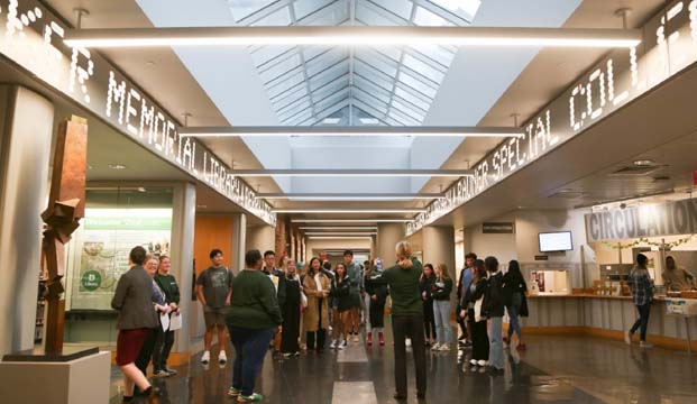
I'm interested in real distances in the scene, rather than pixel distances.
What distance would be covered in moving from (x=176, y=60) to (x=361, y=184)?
449 inches

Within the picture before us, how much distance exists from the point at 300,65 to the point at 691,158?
853 cm

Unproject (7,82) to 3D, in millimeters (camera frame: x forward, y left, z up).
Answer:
(4312, 2677, 938)

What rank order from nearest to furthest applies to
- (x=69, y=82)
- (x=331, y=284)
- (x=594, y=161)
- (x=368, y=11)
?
1. (x=69, y=82)
2. (x=594, y=161)
3. (x=331, y=284)
4. (x=368, y=11)

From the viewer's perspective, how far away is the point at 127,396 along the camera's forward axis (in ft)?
17.7

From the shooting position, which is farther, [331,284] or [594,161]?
[331,284]

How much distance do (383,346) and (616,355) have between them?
391 centimetres

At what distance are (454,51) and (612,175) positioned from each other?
12.2 feet

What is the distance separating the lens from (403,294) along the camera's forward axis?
576cm

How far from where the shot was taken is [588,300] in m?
12.3

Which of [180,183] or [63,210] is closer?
[63,210]

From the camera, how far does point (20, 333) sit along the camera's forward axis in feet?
14.0

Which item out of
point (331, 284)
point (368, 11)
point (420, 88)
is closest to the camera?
point (331, 284)

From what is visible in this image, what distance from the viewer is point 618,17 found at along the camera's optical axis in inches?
182

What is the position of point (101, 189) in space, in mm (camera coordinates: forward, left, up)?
(8703, 3909, 204)

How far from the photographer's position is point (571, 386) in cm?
638

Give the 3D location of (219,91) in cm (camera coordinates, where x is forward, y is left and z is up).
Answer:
(732, 172, 147)

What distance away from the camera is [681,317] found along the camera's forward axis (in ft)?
31.0

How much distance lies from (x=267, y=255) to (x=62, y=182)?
13.4ft

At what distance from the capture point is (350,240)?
3228 centimetres

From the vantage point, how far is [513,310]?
9531mm

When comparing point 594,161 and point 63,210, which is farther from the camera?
point 594,161

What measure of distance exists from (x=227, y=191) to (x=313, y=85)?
539cm
